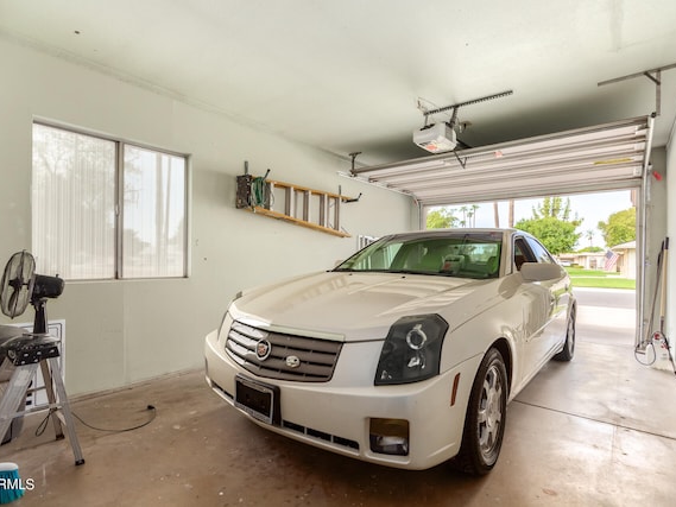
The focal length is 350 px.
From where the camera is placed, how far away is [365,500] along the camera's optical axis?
5.22ft

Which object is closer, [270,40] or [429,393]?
[429,393]

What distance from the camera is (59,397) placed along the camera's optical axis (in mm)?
1828

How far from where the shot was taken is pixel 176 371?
3454mm

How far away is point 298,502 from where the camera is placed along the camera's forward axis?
1573 mm

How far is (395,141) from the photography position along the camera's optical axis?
4.85 metres

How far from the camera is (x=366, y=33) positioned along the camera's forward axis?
246 cm

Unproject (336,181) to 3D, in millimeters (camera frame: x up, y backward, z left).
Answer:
(1120, -5426, 22)

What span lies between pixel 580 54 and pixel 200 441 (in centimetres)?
379

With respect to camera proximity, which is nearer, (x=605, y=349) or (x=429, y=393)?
(x=429, y=393)

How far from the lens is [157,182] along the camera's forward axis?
345 centimetres

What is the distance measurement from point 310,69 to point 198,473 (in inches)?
117

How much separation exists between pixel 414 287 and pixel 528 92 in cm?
252

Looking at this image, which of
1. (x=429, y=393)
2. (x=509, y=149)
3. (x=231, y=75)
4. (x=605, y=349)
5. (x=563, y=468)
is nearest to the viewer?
(x=429, y=393)

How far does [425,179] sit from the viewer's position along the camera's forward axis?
18.0 feet

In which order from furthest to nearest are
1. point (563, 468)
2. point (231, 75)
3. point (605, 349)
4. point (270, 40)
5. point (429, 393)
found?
point (605, 349) > point (231, 75) > point (270, 40) > point (563, 468) > point (429, 393)

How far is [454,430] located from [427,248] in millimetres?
1495

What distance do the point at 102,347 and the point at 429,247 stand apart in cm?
284

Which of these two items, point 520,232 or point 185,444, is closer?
point 185,444

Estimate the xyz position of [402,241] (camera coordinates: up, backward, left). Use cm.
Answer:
(10, -300, -54)

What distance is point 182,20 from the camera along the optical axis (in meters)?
2.34

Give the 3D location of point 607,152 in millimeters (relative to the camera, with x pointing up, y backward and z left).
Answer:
(1117, -3943, -2979)

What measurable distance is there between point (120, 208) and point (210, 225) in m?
0.86
